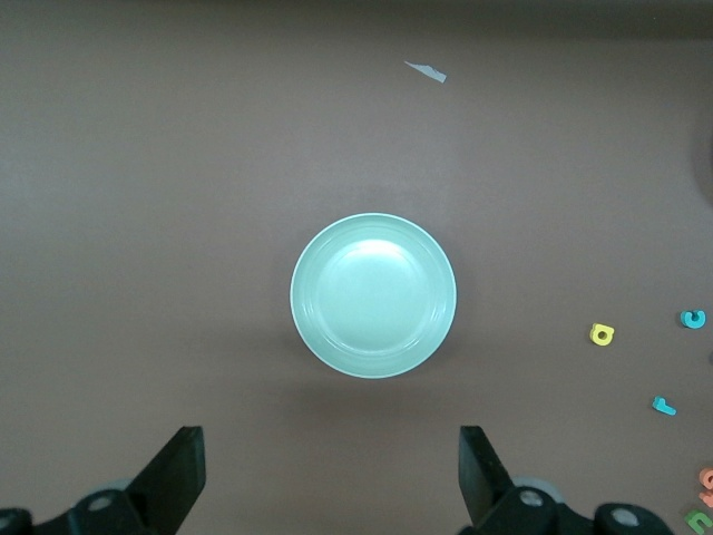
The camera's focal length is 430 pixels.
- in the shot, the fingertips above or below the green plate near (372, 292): below
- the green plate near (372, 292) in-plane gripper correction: 1.0 in right and 0.2 in up
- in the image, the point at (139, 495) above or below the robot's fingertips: below
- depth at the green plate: 21.0 in
